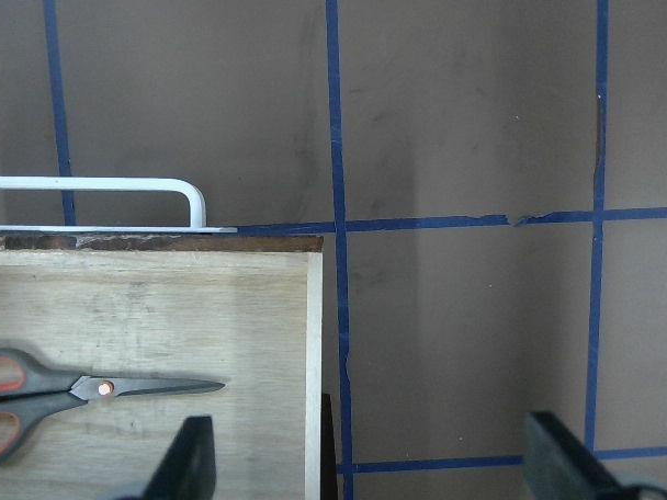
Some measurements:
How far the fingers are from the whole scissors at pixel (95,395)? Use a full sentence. Measured from the fingertips, the whole scissors at pixel (95,395) is 26.7 centimetres away.
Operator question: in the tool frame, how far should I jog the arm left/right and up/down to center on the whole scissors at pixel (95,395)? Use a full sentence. Move the gripper 17.4 centimetres to the left and 7.0 centimetres down.
